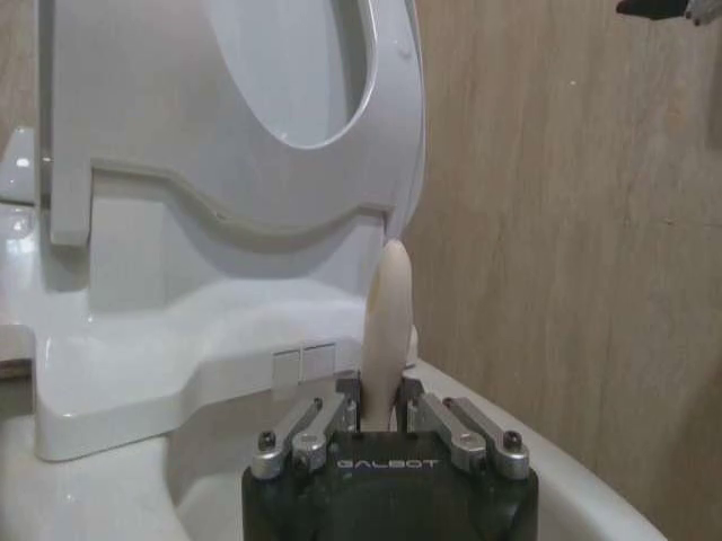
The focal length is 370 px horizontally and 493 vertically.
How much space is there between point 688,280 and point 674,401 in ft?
0.443

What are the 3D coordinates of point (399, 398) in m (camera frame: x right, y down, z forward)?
(0.018, 0.048, 0.188)

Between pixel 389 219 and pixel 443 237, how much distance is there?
0.371 metres

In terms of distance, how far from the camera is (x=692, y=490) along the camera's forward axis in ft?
1.703

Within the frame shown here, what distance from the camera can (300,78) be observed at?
0.442 meters

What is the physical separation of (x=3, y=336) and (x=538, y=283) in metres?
0.700

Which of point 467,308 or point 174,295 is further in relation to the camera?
point 467,308

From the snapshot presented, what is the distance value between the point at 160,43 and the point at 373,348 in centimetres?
23.1

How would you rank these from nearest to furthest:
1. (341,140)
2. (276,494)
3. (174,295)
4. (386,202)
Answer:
(276,494), (174,295), (341,140), (386,202)

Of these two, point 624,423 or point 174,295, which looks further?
point 624,423

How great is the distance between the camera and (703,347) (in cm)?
50.8

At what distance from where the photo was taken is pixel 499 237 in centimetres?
72.5

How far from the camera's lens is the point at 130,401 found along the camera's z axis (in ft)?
0.789

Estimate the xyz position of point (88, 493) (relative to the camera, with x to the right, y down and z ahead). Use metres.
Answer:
(-0.156, 0.093, 0.206)

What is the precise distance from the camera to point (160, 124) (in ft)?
0.903

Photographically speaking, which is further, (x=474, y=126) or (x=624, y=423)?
(x=474, y=126)

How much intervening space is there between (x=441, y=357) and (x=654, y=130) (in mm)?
484

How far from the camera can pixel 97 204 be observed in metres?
0.260

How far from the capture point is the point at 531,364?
675 millimetres

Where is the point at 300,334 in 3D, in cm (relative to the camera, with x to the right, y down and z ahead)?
(-6.3, 4.4, 36.2)

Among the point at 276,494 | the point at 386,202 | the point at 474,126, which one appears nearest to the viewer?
the point at 276,494

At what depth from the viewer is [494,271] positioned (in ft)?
2.399

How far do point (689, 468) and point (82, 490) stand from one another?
71.1cm
